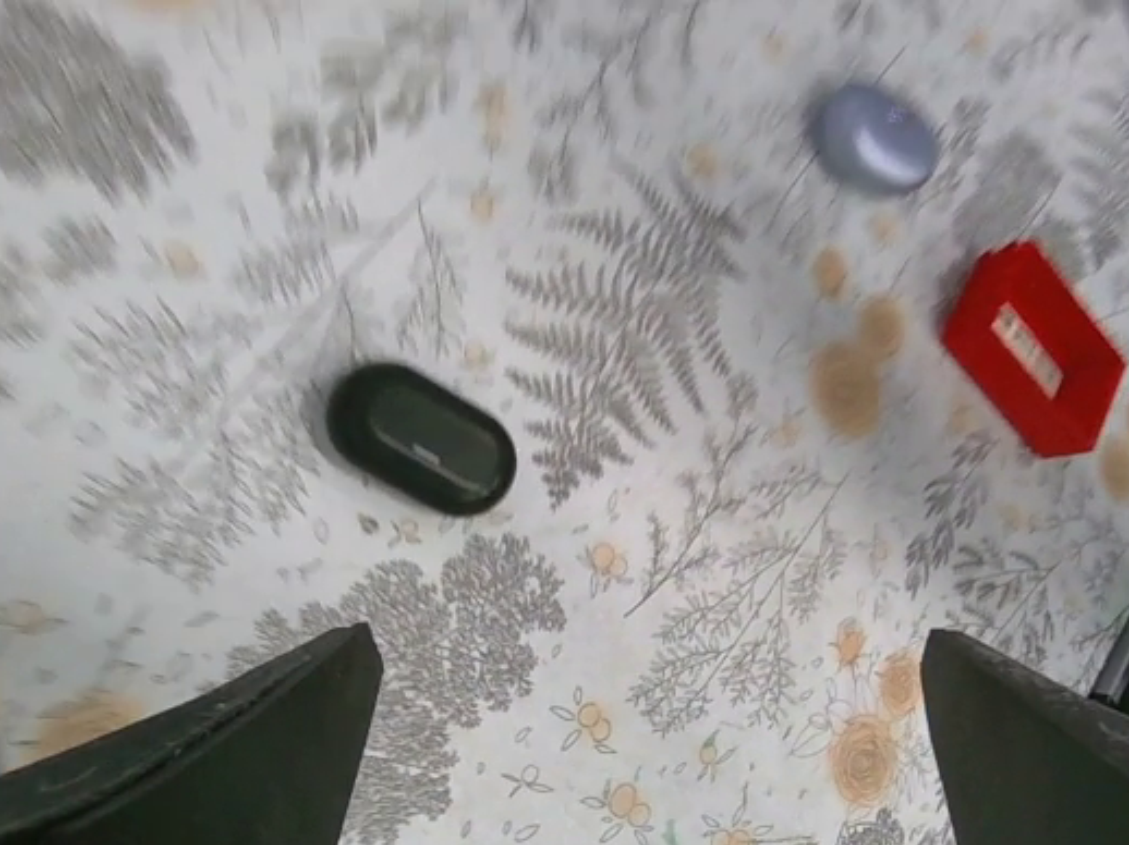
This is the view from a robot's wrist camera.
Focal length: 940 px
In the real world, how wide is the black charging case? 3.7 centimetres
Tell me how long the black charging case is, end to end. 6.5 centimetres
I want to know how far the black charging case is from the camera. 30.5 centimetres
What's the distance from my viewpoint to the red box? 51.0 centimetres
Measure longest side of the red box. 11.0 centimetres
